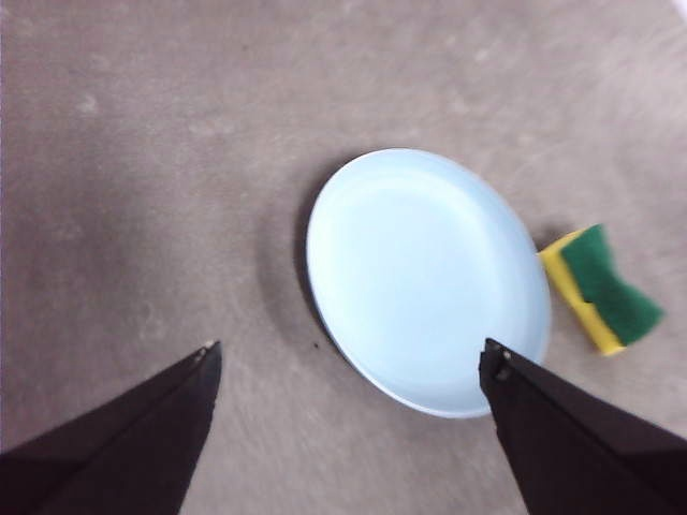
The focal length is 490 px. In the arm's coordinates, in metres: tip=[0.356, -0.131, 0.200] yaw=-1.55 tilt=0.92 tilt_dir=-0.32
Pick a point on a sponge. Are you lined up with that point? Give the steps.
Sponge: at (616, 313)
Where the gripper would land, going straight down: (218, 454)
Gap right in the picture ~ 0.311 m
Gap up in the picture ~ 0.121 m
Picture right, in the arm's axes = (cos(yaw), sin(yaw)) = (cos(-1.55), sin(-1.55)) = (0.021, -1.000)
Picture up, in the arm's axes = (-sin(yaw), cos(yaw)) = (1.000, 0.021)
Move = gap right * picture right + gap up * picture up = 0.311 * (0.021, -1.000) + 0.121 * (1.000, 0.021) = (0.128, -0.308) m
Target = tip + move = (0.356, -0.131) + (0.128, -0.308) = (0.484, -0.439) m
Length of the move = sqrt(0.128**2 + (-0.308)**2) = 0.334 m
Lined up (within 0.02 m)? 0.334 >= 0.02, so no
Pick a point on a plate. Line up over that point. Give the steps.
Plate: at (425, 268)
Where the gripper would land, going straight down: (218, 454)
Gap right in the picture ~ 0.142 m
Gap up in the picture ~ 0.141 m
Picture right, in the arm's axes = (cos(yaw), sin(yaw)) = (cos(-1.55), sin(-1.55)) = (0.021, -1.000)
Picture up, in the arm's axes = (-sin(yaw), cos(yaw)) = (1.000, 0.021)
Move = gap right * picture right + gap up * picture up = 0.142 * (0.021, -1.000) + 0.141 * (1.000, 0.021) = (0.144, -0.139) m
Target = tip + move = (0.356, -0.131) + (0.144, -0.139) = (0.500, -0.270) m
Length of the move = sqrt(0.144**2 + (-0.139)**2) = 0.200 m
Already lined up (within 0.02 m)? 0.200 >= 0.02, so no
